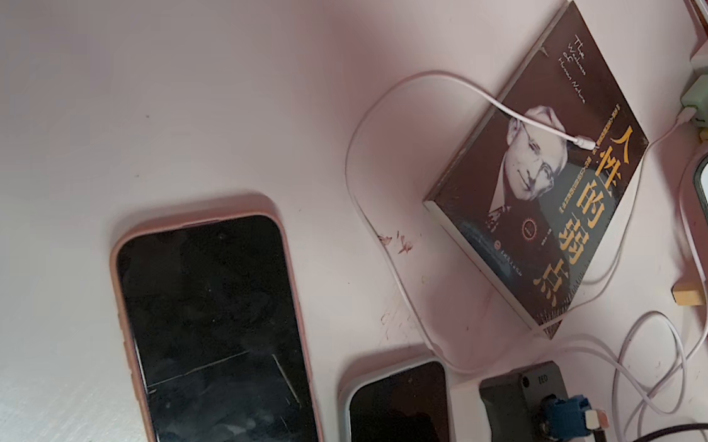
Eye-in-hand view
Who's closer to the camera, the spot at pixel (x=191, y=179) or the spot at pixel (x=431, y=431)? spot at pixel (x=191, y=179)
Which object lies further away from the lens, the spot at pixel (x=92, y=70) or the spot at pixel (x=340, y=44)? spot at pixel (x=340, y=44)
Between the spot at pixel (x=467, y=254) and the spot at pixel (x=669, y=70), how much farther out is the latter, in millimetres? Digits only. 114
